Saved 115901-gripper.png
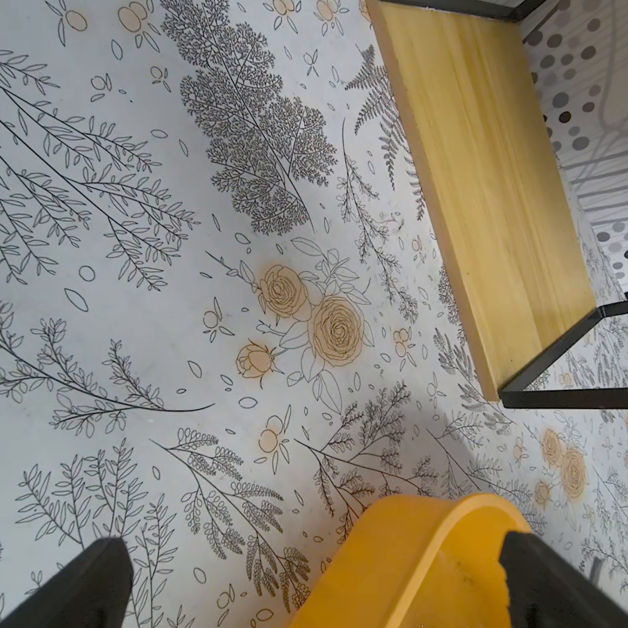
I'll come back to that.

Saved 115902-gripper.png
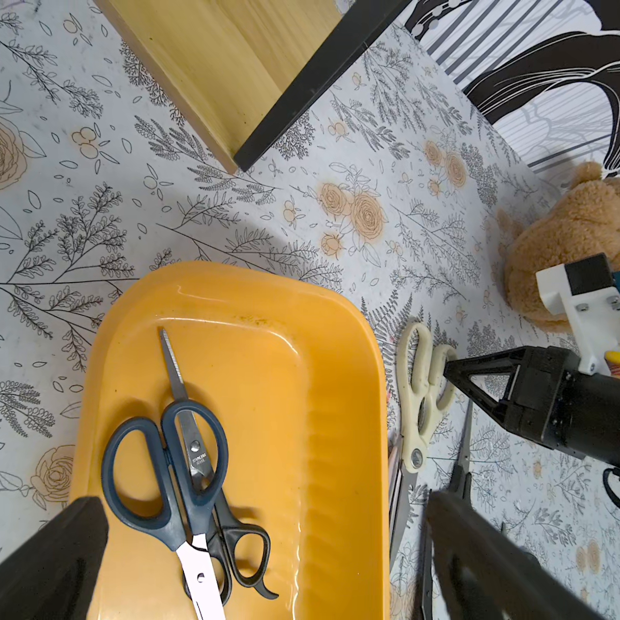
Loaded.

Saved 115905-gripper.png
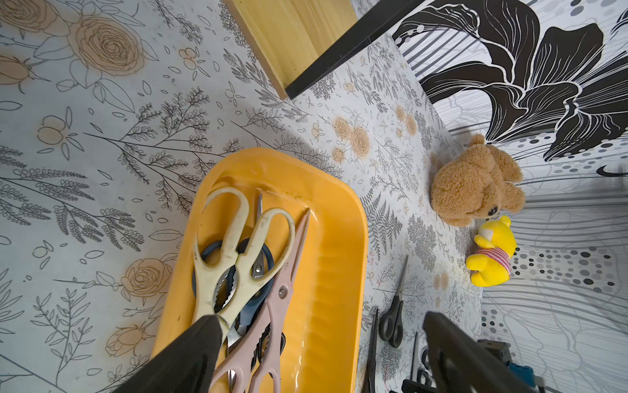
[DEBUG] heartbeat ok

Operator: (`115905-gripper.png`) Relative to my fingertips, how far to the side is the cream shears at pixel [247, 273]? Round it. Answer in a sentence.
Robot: The lateral move that lines the hand up with the cream shears at pixel [247, 273] is 2 inches left.
